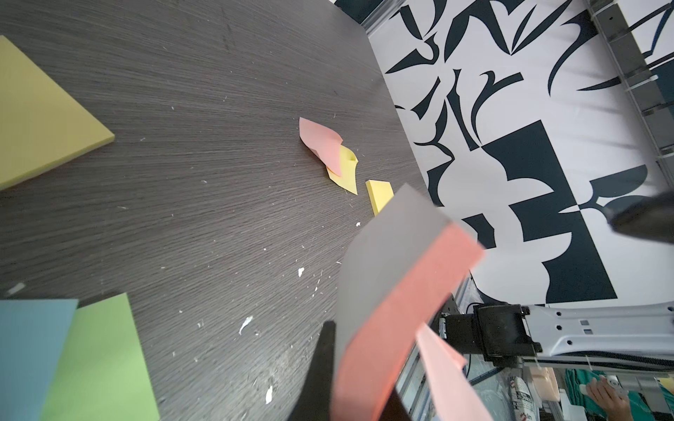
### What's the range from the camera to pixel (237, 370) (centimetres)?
19.1 cm from the camera.

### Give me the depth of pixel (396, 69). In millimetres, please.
761 mm or so.

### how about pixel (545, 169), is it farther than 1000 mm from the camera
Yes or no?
No

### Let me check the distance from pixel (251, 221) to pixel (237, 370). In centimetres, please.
Around 12.1 cm.

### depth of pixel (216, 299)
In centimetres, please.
Roughly 19.5 cm from the viewpoint.

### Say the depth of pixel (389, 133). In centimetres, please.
Roughly 60.3 cm.

